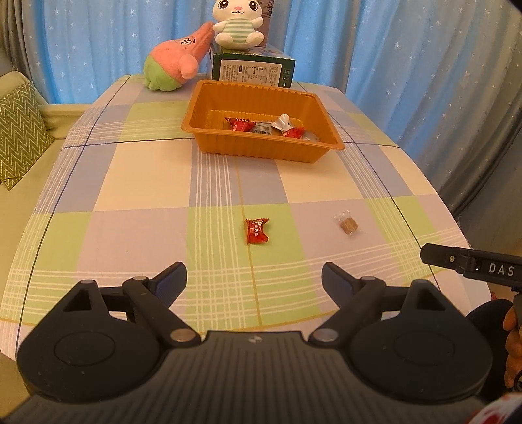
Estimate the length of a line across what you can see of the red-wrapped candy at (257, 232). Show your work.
Actual size ≈ 3.1 cm
Opposite edges: (257, 219), (258, 243)
Size in the image = √((258 - 257)² + (243 - 219)²) = 24 px
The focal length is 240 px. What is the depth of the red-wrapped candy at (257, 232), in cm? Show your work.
Distance = focal length · actual size / size in the image = 240 · 3.1 / 24 = 31.0 cm
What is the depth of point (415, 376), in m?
0.037
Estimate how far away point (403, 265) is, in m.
0.313
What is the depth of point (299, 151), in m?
0.406
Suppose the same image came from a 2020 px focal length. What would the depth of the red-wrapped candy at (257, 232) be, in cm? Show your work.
Distance = focal length · actual size / size in the image = 2020 · 3.1 / 24 = 260.9 cm
